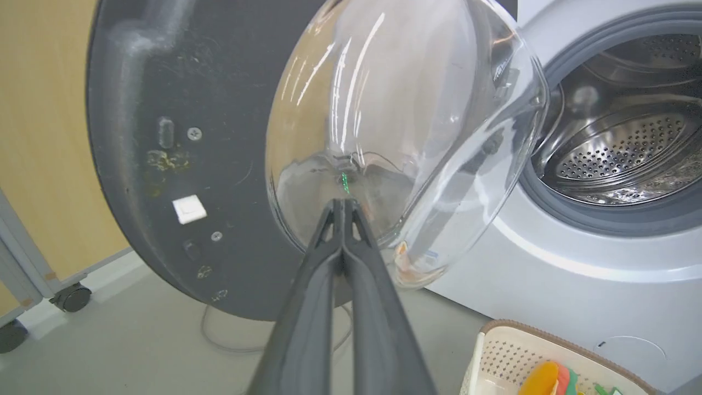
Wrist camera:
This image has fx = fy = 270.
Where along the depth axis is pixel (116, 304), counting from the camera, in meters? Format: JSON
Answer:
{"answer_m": 0.633}
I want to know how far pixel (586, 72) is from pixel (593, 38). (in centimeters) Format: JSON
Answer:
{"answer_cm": 34.7}
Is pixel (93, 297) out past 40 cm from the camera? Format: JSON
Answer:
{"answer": true}
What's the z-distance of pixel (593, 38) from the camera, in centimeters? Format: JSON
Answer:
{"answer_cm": 35.1}
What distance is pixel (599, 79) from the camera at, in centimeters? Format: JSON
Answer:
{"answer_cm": 60.2}
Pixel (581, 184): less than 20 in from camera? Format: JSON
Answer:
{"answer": false}
